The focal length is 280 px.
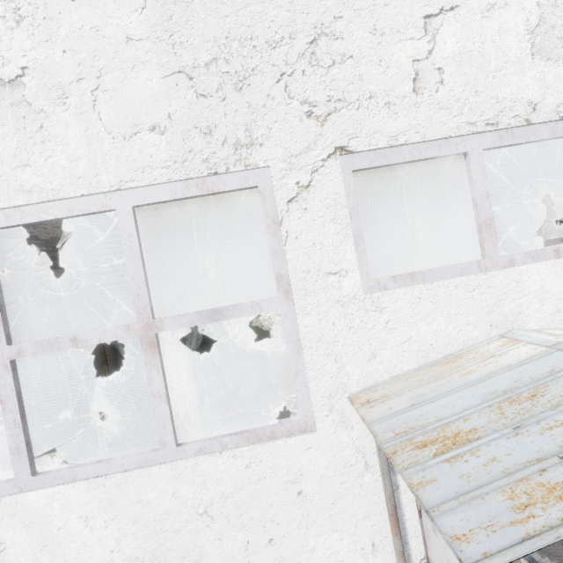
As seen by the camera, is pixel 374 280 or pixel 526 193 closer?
pixel 374 280

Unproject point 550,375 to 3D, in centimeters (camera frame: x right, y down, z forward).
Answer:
(179, 62, 187)

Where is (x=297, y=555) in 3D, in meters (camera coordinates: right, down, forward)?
(0.15, 2.53, 2.60)

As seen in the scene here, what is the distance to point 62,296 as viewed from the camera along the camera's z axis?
2003 cm

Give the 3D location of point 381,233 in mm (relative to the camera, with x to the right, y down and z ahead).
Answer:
(4317, -2073, 12172)

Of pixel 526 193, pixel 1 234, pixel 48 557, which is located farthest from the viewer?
pixel 1 234

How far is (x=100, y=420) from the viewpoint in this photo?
8875 millimetres

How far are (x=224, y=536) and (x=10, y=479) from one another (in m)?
1.99

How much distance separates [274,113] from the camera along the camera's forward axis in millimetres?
2590

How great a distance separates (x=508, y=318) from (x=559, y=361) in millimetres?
797

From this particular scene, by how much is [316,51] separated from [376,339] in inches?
108

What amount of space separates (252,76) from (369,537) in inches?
174

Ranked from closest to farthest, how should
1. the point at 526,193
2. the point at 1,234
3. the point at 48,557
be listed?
the point at 48,557 → the point at 526,193 → the point at 1,234

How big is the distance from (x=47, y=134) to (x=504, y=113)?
166 inches

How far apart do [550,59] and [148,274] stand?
439 cm

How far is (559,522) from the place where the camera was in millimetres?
1066

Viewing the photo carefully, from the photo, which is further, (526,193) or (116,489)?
(526,193)

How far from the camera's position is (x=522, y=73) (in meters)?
2.71

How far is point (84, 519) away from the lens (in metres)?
2.50

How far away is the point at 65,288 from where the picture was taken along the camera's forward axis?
20.0 meters

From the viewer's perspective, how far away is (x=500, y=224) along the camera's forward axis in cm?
1033

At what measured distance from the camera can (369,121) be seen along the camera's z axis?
2.63 meters

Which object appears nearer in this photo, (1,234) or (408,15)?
(408,15)
